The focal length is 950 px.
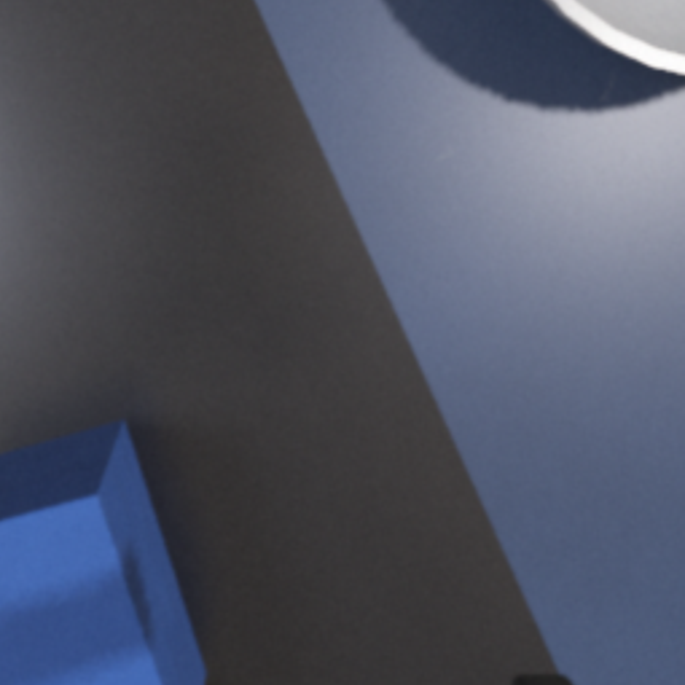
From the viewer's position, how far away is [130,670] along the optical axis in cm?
21.5

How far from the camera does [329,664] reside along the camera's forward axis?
0.299 metres

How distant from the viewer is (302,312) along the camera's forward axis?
0.916ft

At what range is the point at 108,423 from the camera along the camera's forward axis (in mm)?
276

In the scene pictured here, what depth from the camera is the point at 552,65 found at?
0.278 metres

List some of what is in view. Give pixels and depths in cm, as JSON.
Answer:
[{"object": "block", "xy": [73, 635], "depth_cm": 21.2}]

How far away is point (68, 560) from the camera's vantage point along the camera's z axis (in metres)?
0.209

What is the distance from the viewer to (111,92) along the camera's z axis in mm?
262

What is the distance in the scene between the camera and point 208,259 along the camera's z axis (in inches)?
10.74
